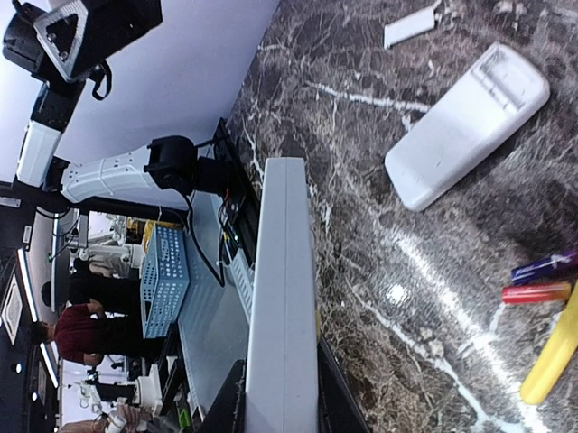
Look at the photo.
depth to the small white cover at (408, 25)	233 millimeters
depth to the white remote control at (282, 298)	92 millimeters
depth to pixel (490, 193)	166 millimeters
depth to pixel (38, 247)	3933 millimeters
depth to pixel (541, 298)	122 millimeters
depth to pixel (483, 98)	158 millimeters
